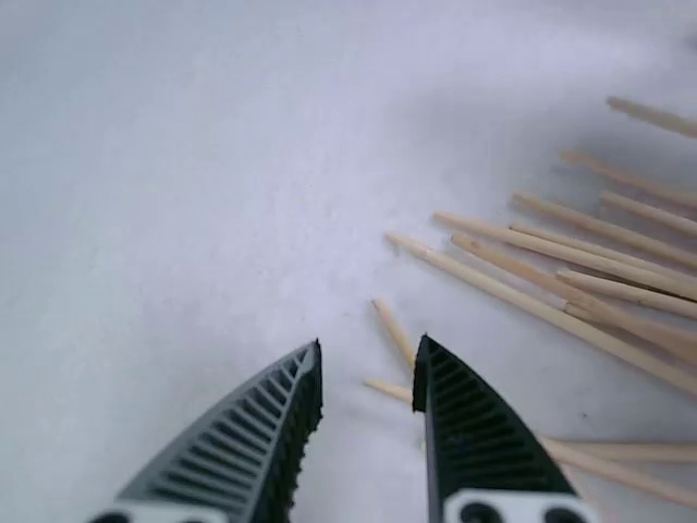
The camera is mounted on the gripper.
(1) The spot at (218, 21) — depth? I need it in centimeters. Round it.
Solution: Its depth is about 29 centimeters.
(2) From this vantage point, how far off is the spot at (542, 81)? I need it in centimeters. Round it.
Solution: Depth: 22 centimeters.
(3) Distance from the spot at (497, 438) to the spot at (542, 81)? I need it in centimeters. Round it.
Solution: Around 18 centimeters, point to point.
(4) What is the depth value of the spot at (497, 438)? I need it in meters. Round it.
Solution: The depth is 0.10 meters.
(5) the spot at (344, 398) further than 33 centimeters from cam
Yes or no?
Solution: no
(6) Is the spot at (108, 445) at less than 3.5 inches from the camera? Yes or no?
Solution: no
